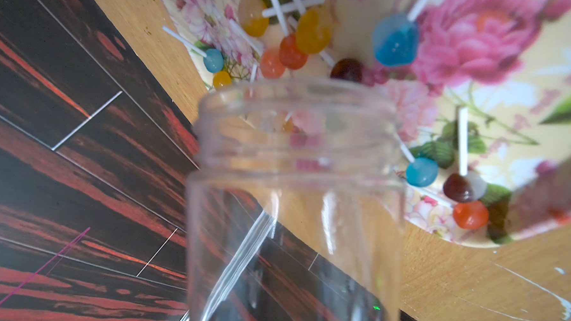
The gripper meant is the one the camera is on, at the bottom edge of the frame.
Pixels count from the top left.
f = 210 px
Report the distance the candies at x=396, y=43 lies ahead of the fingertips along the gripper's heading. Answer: approximately 0.021 m
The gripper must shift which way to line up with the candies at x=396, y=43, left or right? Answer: right
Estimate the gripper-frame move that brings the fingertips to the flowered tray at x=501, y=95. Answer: 0.069 m to the right, 0.082 m up and 0.011 m forward
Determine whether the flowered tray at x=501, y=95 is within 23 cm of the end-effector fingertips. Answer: yes
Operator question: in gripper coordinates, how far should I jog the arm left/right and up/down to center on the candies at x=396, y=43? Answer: 0.036 m to the right and 0.097 m up
